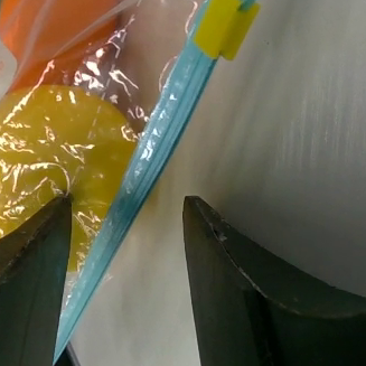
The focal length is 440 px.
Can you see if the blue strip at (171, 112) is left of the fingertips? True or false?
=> False
